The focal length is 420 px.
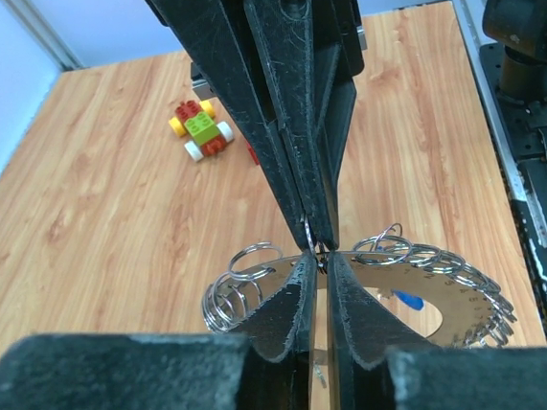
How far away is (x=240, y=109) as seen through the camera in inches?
5.33

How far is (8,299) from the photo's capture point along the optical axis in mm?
532

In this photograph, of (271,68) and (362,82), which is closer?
(271,68)

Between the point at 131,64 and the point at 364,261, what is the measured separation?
740 millimetres

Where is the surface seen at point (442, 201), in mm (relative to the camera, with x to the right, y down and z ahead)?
(179, -4, 422)

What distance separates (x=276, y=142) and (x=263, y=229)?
1.119 ft

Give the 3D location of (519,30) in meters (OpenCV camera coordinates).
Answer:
(0.236, -0.169, 0.372)

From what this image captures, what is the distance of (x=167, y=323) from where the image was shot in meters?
0.443

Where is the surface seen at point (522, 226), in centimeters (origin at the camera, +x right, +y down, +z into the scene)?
(24.6, 2.1, 38.1)

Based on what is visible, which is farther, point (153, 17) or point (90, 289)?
point (153, 17)

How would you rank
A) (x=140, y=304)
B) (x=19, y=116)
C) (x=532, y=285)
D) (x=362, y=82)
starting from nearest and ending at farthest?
(x=532, y=285) → (x=140, y=304) → (x=362, y=82) → (x=19, y=116)

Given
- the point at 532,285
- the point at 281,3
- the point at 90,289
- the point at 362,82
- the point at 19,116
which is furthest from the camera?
the point at 19,116

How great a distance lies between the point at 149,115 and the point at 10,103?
26.7 cm

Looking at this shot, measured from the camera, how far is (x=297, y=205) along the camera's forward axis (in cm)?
14.1

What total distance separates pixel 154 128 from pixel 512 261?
515 millimetres

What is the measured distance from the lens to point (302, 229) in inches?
5.61

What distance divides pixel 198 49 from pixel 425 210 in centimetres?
34.9

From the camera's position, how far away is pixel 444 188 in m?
0.430

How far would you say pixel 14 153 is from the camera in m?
0.716

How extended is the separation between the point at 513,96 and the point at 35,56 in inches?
31.88

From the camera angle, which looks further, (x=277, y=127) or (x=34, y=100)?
(x=34, y=100)

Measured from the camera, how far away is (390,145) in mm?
488

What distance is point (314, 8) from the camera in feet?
0.482
